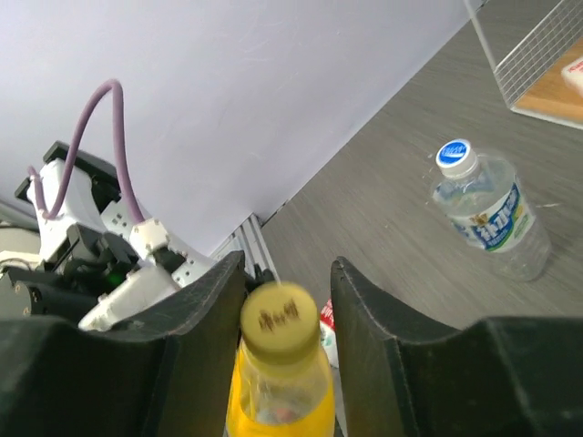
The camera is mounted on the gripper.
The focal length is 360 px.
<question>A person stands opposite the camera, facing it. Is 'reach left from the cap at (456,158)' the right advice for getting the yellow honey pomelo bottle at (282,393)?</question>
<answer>no</answer>
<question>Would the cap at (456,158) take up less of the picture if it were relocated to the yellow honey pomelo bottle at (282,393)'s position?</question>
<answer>no</answer>
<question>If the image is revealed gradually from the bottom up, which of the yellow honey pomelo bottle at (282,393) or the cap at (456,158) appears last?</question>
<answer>the cap</answer>
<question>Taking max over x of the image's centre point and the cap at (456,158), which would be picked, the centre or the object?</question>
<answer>the object</answer>
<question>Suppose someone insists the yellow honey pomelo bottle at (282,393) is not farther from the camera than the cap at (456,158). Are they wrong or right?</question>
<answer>right</answer>
